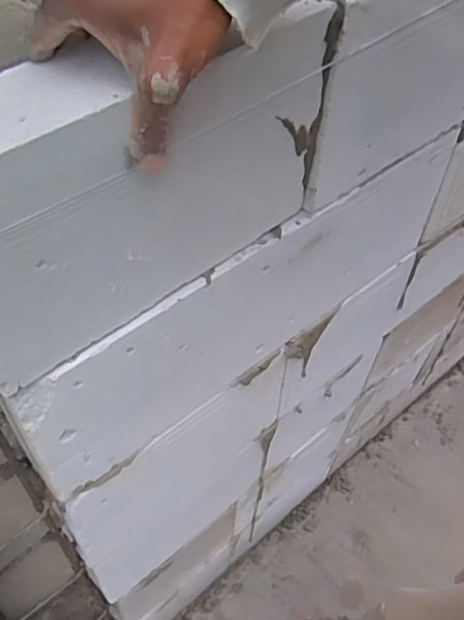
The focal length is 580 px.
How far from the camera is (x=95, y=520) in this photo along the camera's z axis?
0.656 m

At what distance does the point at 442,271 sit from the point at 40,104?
0.851 m

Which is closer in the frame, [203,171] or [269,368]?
[203,171]

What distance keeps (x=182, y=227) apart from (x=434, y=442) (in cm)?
133.6

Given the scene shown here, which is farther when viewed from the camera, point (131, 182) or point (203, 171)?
point (203, 171)

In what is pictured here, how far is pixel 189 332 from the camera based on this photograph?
558 millimetres

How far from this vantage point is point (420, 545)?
4.668 ft

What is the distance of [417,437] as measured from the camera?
5.244 feet

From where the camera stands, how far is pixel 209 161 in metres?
0.445

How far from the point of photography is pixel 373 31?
484 mm

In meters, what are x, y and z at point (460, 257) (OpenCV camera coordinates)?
(0.402, -0.091, 1.051)

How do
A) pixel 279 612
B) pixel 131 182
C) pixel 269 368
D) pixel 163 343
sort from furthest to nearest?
pixel 279 612
pixel 269 368
pixel 163 343
pixel 131 182

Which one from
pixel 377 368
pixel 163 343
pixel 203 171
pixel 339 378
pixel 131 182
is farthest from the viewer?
pixel 377 368

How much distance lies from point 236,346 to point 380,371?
60.1cm

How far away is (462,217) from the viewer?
0.921 metres

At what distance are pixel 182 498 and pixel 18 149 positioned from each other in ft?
2.198

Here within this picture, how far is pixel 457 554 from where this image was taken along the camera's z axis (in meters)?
1.407

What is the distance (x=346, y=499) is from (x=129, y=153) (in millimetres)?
1311

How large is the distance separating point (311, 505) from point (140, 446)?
37.43 inches

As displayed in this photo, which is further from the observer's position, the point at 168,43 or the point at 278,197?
the point at 278,197

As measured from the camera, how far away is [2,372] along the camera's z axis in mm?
415

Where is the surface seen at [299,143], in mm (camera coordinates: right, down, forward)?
(58, -144, 515)

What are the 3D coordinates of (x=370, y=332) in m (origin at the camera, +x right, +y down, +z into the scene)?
(0.225, 0.037, 0.955)
